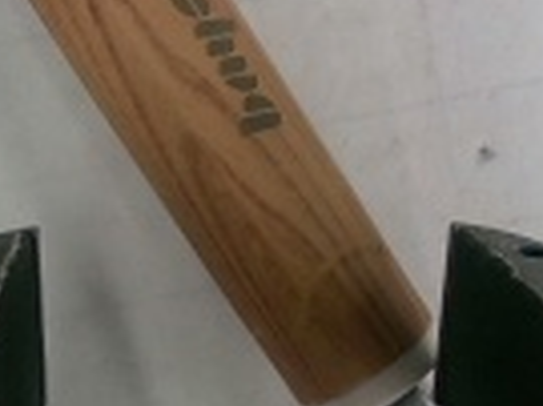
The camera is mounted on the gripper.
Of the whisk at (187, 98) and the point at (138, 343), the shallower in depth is the whisk at (187, 98).
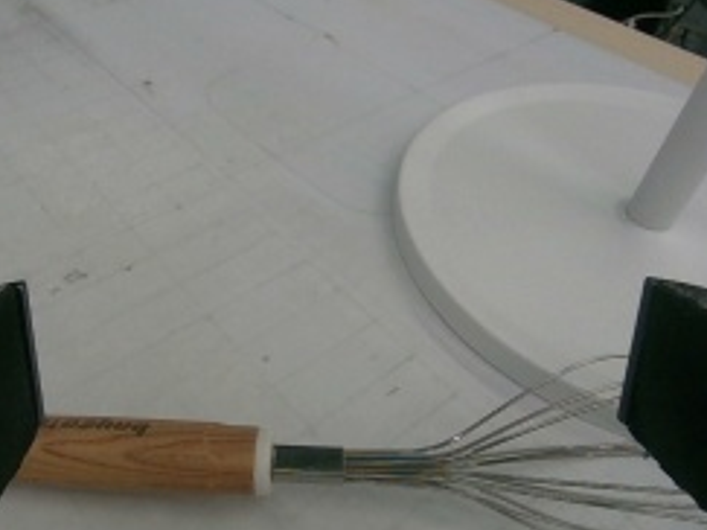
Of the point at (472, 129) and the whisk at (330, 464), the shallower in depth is the whisk at (330, 464).
